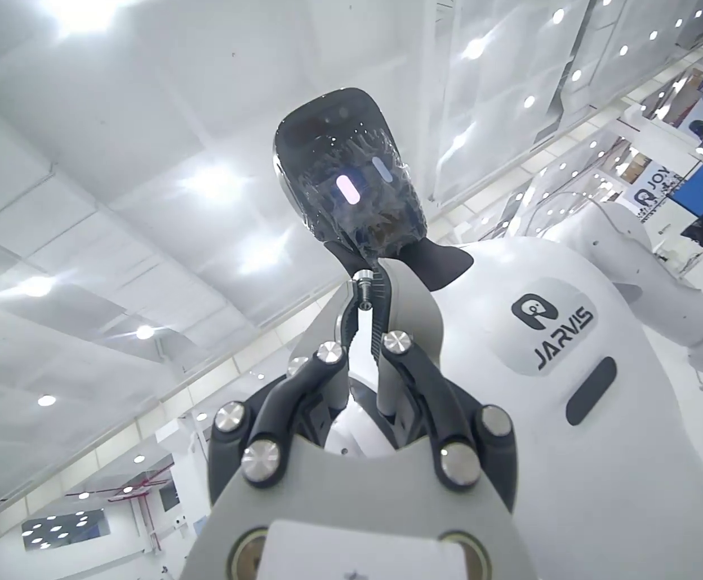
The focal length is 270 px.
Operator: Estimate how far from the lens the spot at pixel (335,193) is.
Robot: About 0.318 metres
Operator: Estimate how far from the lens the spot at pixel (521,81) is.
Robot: About 3.697 metres
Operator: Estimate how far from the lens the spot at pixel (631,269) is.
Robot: About 0.335 metres
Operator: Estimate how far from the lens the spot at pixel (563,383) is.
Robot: About 0.195 metres
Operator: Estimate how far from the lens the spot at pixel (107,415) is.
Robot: About 4.210 metres
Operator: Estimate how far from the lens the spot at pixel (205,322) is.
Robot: About 4.397 metres
